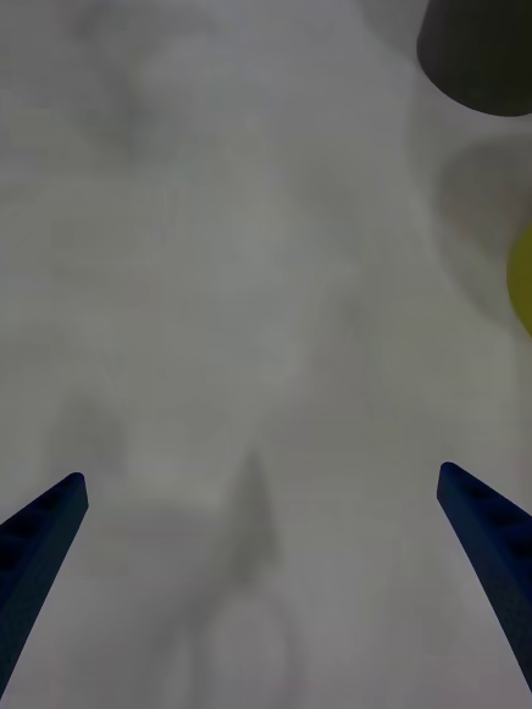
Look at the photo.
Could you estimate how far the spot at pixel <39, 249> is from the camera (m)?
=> 0.362 metres
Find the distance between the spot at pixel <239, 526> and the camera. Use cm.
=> 31.0 centimetres
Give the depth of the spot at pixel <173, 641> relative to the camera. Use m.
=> 0.280 metres
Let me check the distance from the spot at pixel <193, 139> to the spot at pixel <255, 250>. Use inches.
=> 5.1 inches
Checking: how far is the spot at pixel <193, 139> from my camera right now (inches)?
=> 16.9 inches
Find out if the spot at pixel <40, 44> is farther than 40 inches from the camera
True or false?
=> False
